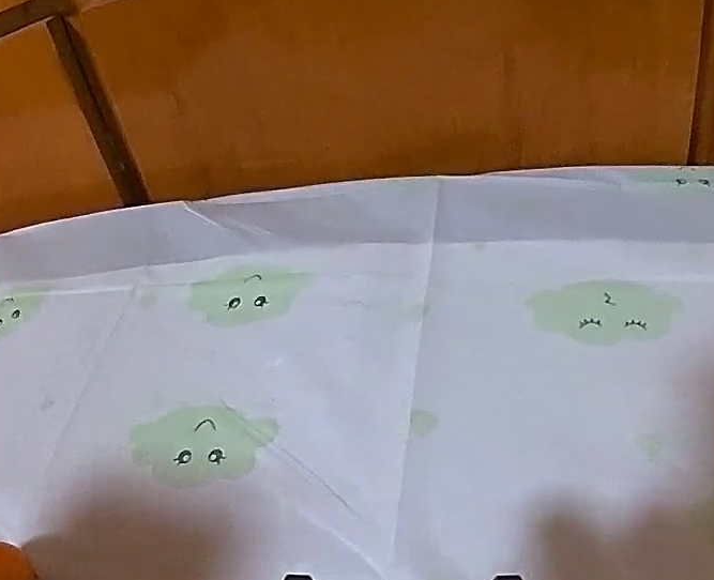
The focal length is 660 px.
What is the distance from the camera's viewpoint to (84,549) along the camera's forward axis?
0.242m

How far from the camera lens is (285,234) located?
377 mm

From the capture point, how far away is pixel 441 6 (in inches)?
13.61

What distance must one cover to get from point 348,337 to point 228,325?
0.065 metres

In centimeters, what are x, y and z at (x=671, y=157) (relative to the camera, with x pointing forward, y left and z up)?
(37.6, -19.3, 9.0)

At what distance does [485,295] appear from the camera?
311mm

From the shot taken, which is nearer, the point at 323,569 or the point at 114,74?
the point at 323,569

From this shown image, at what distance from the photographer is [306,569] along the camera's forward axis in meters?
0.221

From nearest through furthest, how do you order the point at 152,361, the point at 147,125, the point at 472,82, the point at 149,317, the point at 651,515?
the point at 651,515
the point at 152,361
the point at 149,317
the point at 472,82
the point at 147,125

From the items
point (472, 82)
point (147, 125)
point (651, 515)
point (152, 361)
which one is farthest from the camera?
point (147, 125)

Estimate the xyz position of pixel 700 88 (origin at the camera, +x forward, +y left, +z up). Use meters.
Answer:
(0.342, -0.198, 0.129)

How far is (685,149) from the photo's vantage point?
37.0cm

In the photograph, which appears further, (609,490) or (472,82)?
(472,82)

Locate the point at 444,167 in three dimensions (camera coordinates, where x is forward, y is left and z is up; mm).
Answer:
(413, -54, 79)

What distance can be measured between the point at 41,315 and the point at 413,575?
27.8cm

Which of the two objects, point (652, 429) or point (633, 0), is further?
point (633, 0)

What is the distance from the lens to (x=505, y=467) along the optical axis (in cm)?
23.9

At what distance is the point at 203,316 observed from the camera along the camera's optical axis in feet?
1.109

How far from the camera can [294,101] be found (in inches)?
15.71

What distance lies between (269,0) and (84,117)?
15.6 centimetres

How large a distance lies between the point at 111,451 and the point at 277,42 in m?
0.247

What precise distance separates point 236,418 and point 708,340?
21.6 centimetres

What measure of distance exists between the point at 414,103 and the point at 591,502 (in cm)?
25.9
